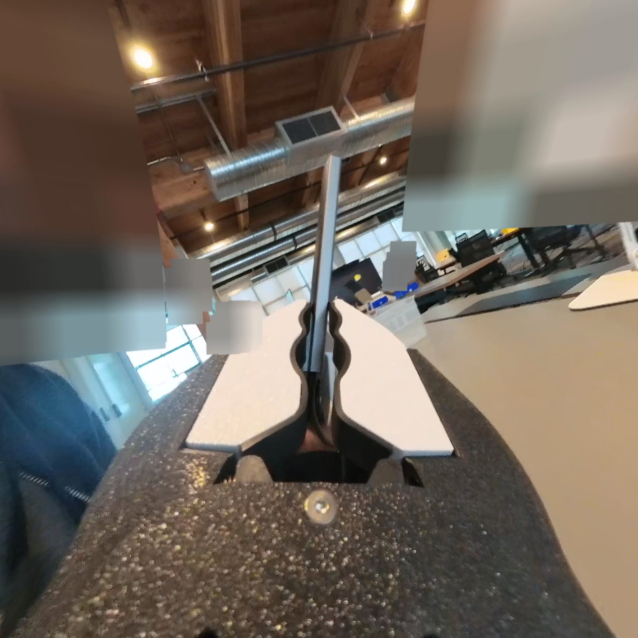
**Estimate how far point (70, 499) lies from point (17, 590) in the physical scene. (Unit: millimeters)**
Straight line: 58 mm.

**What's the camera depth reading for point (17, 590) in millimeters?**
The camera is 151 mm from point (17, 590).

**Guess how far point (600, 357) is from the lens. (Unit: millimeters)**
I'd say 250 mm.

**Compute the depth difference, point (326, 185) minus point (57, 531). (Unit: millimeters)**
Depth difference is -57 mm.

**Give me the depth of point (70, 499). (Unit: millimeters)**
203 mm from the camera.

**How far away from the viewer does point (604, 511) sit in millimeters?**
Depth: 136 mm.

